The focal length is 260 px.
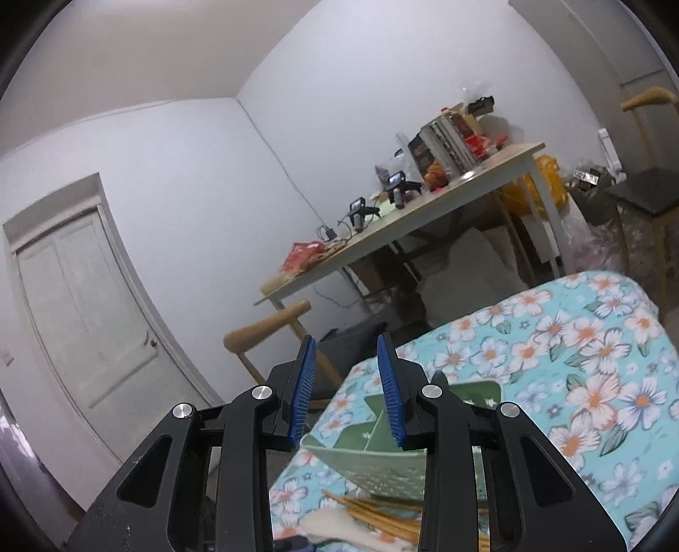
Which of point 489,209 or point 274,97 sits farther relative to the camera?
point 274,97

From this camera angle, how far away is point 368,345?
0.85 metres

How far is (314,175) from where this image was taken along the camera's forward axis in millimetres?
2241

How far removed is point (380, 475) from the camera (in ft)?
0.56

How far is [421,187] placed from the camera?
42.96 inches

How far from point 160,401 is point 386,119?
2513mm

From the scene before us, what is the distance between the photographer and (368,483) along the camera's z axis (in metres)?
0.20

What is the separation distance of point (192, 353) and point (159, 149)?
5.029 feet

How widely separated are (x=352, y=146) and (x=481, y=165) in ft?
5.40

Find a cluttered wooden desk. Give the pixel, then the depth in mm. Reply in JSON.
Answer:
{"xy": [424, 212], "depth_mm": 630}

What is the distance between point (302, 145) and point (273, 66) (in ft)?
3.15

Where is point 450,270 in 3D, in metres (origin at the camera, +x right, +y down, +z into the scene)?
(0.467, -0.039, 1.122)

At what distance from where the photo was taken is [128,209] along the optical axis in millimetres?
1184

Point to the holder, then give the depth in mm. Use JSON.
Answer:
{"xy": [382, 458], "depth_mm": 150}

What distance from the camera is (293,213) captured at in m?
2.27

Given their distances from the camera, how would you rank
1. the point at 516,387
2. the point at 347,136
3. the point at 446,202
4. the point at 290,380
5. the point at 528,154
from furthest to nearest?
the point at 347,136 > the point at 446,202 > the point at 528,154 > the point at 516,387 > the point at 290,380

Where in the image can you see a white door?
[85,306]

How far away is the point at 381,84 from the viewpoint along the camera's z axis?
156.8cm

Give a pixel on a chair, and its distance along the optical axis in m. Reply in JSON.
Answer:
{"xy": [271, 331], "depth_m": 0.629}

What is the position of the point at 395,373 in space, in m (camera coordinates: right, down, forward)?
(0.018, 0.035, 0.091)

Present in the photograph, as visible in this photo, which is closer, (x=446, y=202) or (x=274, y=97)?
(x=446, y=202)
